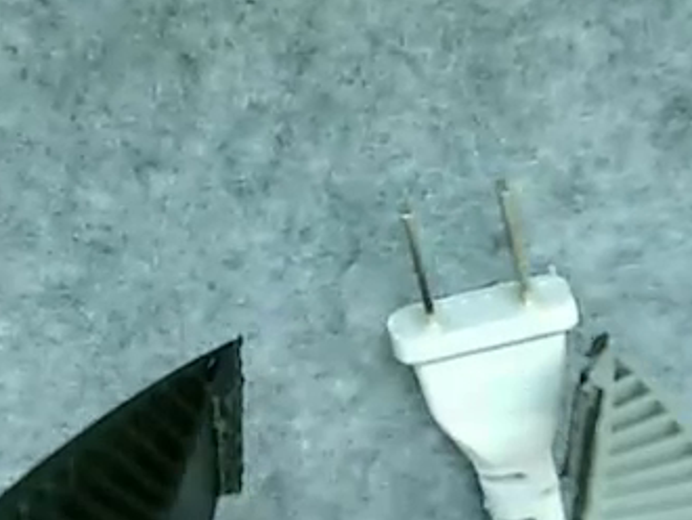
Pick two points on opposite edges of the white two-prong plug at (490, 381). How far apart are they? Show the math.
Physical size ≈ 2.1 cm
Edges: (432, 413), (566, 340)
Size in pixels = √((566 - 432)² + (413 - 340)²) = 153 px
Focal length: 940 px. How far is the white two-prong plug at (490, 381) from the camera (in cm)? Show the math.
Depth = focal length × physical size / size in pixels = 940 × 2.1 / 153 = 12.9 cm
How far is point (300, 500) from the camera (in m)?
0.143
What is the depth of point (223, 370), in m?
0.121
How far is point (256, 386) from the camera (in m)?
0.140
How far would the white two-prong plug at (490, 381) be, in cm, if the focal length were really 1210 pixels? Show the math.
Depth = focal length × physical size / size in pixels = 1210 × 2.1 / 153 = 16.6 cm
